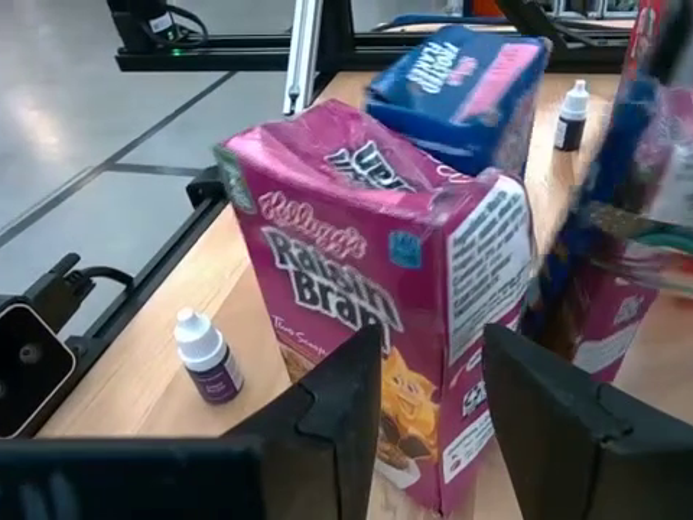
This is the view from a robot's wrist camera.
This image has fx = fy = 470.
Q: Which side of the image, right or left, is farther from the bottle at pixel (204, 351)?
(A) right (B) left
A: A
Q: Suppose a fan blew on the bottle at pixel (204, 351) from the side that faces away from the centre of the picture. Which way would it get pushed, left or right?
(A) right (B) left
A: A
